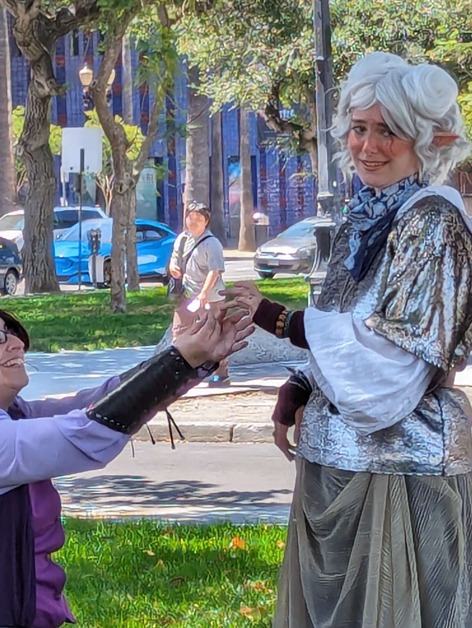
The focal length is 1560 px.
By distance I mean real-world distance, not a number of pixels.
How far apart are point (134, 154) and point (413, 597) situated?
4891cm

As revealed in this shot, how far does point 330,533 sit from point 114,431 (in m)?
0.65

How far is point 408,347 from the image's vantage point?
11.9ft

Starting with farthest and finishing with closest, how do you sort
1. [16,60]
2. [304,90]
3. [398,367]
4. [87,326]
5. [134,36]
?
1. [16,60]
2. [304,90]
3. [134,36]
4. [87,326]
5. [398,367]

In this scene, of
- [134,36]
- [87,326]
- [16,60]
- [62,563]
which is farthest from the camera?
[16,60]

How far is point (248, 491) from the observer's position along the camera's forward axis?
1046 cm

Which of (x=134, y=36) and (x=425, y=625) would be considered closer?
(x=425, y=625)

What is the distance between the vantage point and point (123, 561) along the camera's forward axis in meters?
7.43

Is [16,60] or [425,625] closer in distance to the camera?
[425,625]

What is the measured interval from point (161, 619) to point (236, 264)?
4124cm

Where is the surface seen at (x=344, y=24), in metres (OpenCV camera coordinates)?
(2.76, -7.41, 40.24)

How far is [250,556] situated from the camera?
759 cm

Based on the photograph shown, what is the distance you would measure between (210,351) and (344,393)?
0.35 meters

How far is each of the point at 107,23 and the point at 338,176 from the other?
448cm

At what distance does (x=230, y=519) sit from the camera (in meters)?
9.28

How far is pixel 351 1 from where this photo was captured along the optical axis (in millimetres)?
38846

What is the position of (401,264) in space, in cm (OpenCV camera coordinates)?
(39, -12, 369)

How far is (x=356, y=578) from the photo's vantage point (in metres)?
3.75

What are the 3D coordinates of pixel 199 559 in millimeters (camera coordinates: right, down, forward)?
(-174, 1174, 7457)

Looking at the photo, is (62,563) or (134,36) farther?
(134,36)

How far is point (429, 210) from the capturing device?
370cm

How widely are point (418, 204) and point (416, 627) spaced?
1.00 meters

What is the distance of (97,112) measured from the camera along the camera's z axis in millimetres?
23677
